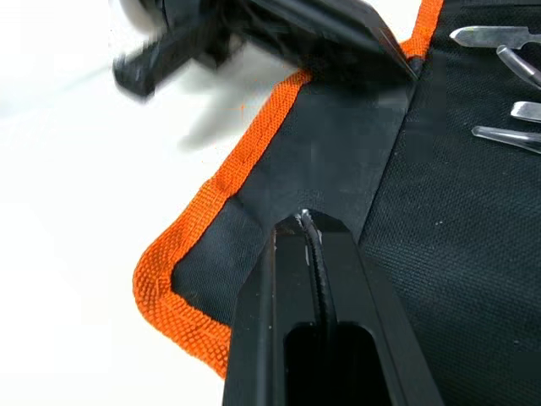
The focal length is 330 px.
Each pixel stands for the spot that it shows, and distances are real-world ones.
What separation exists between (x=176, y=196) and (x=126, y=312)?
4.1 centimetres

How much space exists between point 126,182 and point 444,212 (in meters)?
0.11

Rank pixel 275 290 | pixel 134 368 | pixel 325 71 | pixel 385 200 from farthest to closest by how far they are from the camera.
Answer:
pixel 325 71 > pixel 385 200 > pixel 134 368 > pixel 275 290

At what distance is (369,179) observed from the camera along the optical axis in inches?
4.37

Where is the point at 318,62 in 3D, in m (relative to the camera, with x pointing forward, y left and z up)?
(0.130, -0.018, 0.054)

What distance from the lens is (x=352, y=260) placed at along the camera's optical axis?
0.230ft

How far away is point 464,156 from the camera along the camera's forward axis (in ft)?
0.36

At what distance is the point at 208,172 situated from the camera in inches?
4.82

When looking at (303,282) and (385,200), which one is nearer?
(303,282)

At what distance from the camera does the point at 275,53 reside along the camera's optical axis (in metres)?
0.14

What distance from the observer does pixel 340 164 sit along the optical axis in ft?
0.39

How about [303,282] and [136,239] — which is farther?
[136,239]

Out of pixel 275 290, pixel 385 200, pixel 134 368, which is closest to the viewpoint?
pixel 275 290

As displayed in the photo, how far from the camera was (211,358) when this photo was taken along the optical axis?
3.21 inches

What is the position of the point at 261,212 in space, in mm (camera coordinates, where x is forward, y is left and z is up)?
(112, 3, -4)

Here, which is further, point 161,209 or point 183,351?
point 161,209

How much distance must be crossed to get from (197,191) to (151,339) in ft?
0.17

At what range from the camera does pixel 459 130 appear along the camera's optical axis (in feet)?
0.38

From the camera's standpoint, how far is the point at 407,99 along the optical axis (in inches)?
4.98

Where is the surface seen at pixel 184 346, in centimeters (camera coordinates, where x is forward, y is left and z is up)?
(8.3, 2.2, -3.7)

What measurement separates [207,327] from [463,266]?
0.229 ft

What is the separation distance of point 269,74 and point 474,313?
0.12 meters

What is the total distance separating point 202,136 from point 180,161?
0.01 metres
